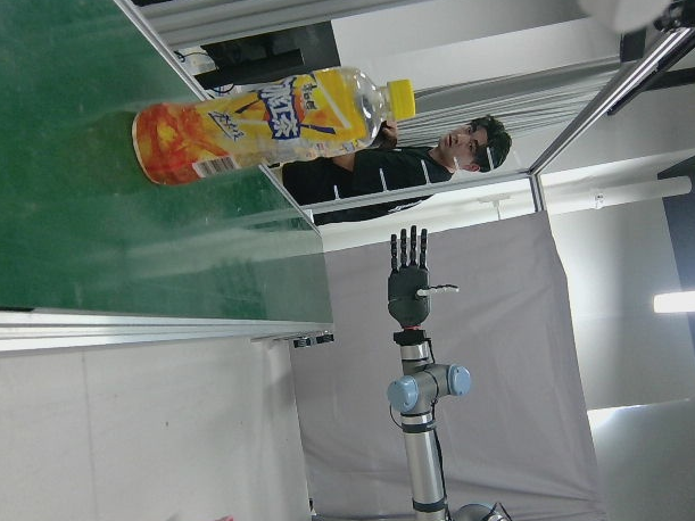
Looking at this photo, what's the depth of the point at (x=537, y=335)? Round it. approximately 1.7 m
i need the depth for the point at (x=380, y=294)
Round it. approximately 1.8 m
is the point at (x=485, y=387) nearer to camera compared to the point at (x=66, y=42) no
please estimate depth for the point at (x=94, y=421)
Round it. approximately 0.6 m
How far is the point at (x=495, y=472) from where the picture was taken? Round it. approximately 1.7 m
At what distance from the camera does the point at (x=501, y=262) appear? Round it. approximately 1.8 m
